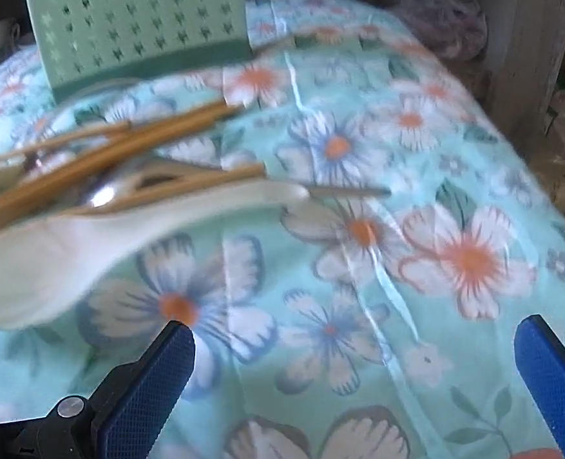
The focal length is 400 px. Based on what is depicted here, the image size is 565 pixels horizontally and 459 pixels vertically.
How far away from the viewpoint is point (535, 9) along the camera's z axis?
0.477 meters

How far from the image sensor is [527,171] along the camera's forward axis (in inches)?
8.35

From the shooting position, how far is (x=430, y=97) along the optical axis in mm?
265

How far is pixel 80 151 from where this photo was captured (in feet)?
0.761

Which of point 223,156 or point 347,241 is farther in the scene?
point 223,156

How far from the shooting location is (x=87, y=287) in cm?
14.6

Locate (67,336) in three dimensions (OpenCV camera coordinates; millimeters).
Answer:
(-85, 41, 134)

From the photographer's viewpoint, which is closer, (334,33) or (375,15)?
(334,33)

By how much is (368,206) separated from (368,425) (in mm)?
110

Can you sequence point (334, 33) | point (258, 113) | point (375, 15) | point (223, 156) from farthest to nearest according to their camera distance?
point (375, 15), point (334, 33), point (258, 113), point (223, 156)

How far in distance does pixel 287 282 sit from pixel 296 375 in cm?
4.2

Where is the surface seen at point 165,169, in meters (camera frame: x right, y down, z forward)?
(-0.059, -0.029, 0.192)

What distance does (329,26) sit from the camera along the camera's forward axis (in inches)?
14.31

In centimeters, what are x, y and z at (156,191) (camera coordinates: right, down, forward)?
(-6.1, -1.7, 18.3)

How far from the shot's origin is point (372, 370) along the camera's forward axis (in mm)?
126

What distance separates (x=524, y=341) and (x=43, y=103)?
396 mm

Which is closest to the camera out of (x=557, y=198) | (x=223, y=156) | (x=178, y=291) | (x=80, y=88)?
(x=178, y=291)

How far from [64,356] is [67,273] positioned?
0.038 m

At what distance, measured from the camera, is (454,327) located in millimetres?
138

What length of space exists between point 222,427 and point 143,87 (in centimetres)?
24.7

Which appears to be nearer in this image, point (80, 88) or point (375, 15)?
point (80, 88)

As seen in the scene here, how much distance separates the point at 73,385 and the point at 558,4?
75.8 centimetres

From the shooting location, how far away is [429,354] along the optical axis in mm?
129
